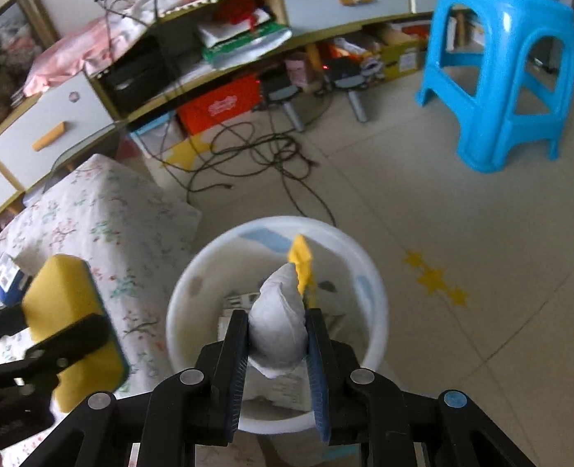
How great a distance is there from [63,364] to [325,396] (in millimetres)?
121

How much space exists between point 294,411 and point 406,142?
720mm

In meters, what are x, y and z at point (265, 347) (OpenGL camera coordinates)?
(-0.008, -0.043, -0.101)

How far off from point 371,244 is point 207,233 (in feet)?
1.22

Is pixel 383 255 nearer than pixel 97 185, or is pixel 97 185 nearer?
pixel 97 185

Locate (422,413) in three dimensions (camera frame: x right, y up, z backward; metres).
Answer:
(0.038, -0.049, -0.061)

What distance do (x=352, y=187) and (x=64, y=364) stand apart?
0.64 meters

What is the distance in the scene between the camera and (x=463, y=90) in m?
0.56

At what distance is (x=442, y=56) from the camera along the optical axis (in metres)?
0.63

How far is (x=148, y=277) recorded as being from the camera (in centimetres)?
28.5

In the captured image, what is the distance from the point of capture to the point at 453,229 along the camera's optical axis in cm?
55.2

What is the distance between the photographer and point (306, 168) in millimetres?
715

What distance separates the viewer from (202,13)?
657mm

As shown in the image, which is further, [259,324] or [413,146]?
[413,146]

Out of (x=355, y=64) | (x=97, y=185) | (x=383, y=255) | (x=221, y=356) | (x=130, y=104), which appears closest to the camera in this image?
(x=221, y=356)

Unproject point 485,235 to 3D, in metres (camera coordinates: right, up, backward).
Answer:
(0.437, -0.004, -0.528)

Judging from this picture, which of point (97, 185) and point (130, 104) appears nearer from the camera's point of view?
point (97, 185)

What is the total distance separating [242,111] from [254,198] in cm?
36.3

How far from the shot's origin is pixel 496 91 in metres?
0.46

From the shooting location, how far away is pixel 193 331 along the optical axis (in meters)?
0.25

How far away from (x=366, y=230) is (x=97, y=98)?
75.3cm

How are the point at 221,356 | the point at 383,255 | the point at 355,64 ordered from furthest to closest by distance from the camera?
the point at 355,64 → the point at 383,255 → the point at 221,356

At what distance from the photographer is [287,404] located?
8.61 inches
